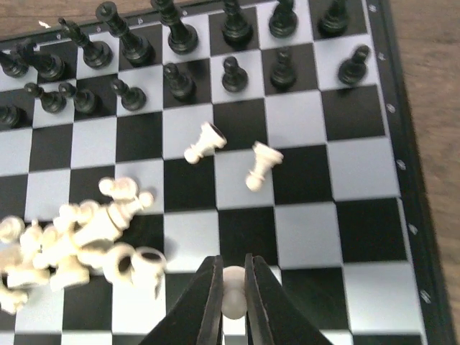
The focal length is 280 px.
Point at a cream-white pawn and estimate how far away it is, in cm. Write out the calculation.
Position in the image: (269, 157)
Endpoints: (250, 190), (270, 148)
Size in pixels = sqrt((270 - 250)^2 + (190 - 148)^2) = 47 px
Actual size ≈ 2.5 cm
Distance from the camera = focal length * actual size / size in pixels = 280 * 2.5 / 47 = 14.9 cm
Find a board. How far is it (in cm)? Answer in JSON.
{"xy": [338, 221], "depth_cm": 14.6}
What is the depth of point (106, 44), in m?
0.186
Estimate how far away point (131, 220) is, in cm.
16.5
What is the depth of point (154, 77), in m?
0.181
